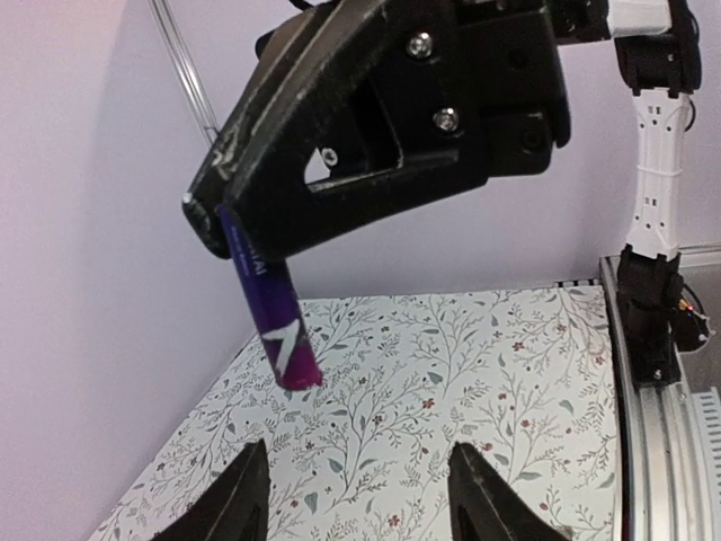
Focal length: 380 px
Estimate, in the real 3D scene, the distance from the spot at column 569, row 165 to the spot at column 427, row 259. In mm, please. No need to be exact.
342 mm

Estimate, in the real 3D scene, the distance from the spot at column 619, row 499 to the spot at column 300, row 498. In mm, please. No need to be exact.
387 mm

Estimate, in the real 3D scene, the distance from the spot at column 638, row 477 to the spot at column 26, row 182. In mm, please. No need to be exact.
917 mm

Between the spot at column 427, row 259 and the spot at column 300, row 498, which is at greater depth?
the spot at column 427, row 259

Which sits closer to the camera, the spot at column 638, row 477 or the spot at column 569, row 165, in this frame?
the spot at column 638, row 477

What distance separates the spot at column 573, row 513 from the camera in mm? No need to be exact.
298 mm

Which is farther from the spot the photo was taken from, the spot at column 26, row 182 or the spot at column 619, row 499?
the spot at column 26, row 182

